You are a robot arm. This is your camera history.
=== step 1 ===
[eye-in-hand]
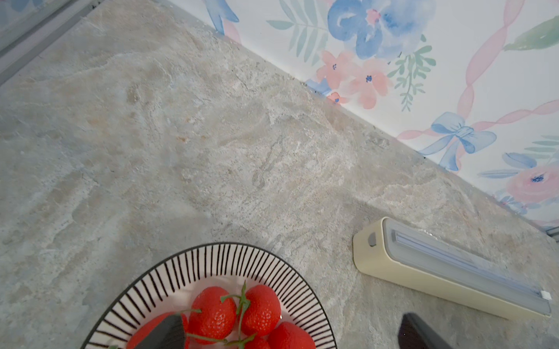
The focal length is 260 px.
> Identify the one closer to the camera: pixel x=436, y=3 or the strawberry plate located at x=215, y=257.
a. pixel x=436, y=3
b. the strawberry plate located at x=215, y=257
b. the strawberry plate located at x=215, y=257
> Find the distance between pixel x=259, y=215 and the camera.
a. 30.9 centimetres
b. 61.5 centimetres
a. 30.9 centimetres
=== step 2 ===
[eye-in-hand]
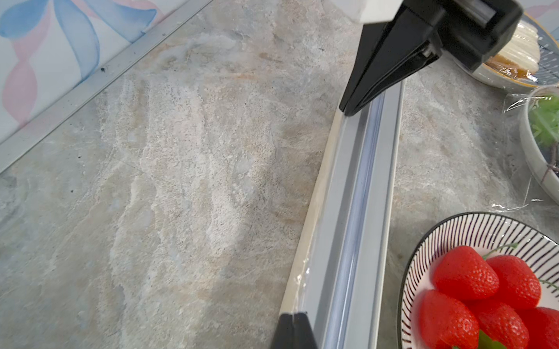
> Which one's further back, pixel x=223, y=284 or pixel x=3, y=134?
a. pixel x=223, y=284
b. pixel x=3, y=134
b. pixel x=3, y=134
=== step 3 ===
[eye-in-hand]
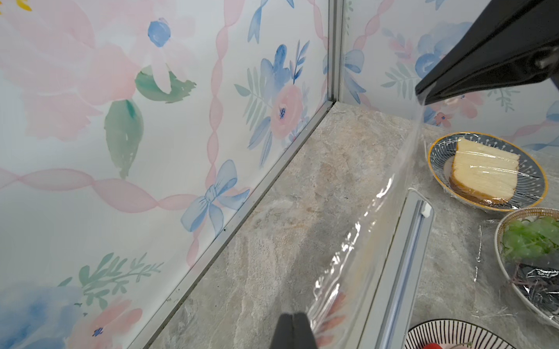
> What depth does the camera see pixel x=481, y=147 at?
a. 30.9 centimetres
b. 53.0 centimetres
b. 53.0 centimetres
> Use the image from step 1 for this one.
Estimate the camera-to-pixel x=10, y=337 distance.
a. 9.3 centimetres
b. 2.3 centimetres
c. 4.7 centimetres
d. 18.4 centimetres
d. 18.4 centimetres
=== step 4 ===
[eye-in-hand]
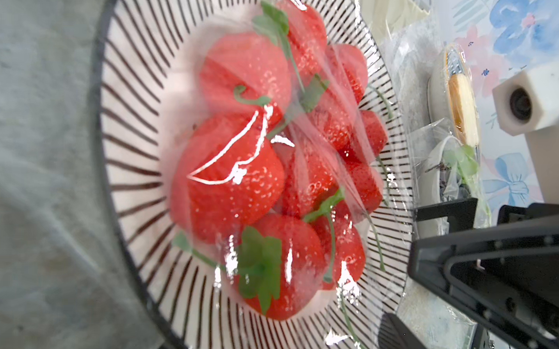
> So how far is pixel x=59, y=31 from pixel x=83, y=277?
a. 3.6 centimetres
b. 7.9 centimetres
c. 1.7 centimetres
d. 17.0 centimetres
b. 7.9 centimetres
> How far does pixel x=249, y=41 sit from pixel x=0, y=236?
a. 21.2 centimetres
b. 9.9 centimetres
b. 9.9 centimetres
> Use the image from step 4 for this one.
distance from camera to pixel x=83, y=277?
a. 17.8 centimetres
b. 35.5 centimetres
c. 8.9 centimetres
c. 8.9 centimetres
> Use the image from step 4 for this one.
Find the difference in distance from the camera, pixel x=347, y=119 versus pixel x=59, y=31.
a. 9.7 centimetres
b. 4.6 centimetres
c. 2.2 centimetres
b. 4.6 centimetres
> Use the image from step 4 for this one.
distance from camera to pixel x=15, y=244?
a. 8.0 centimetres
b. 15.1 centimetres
a. 8.0 centimetres
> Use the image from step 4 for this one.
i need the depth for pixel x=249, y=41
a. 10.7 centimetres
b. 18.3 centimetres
a. 10.7 centimetres
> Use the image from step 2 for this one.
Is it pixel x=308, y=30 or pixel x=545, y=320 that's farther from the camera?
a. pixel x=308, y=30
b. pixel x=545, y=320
a. pixel x=308, y=30
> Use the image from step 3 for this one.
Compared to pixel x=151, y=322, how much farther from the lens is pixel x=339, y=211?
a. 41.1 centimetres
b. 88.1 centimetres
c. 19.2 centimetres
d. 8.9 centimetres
d. 8.9 centimetres
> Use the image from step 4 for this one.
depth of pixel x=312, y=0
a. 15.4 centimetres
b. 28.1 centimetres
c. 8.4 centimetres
a. 15.4 centimetres
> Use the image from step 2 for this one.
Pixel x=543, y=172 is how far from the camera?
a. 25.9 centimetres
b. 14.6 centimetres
a. 25.9 centimetres
